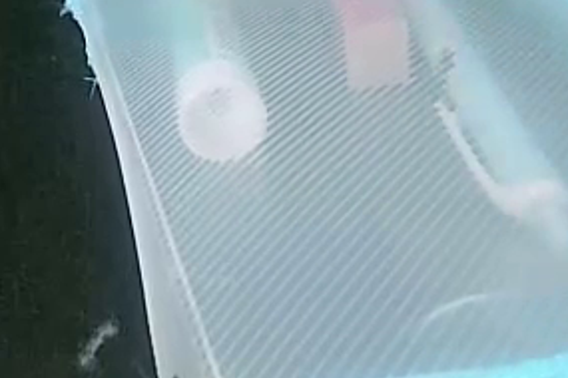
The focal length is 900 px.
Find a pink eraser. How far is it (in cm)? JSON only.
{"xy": [365, 14], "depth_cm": 25.7}
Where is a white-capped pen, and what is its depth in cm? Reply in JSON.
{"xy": [216, 96], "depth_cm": 23.1}
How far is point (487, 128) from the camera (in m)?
0.22
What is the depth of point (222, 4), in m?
0.26
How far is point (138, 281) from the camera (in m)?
0.28
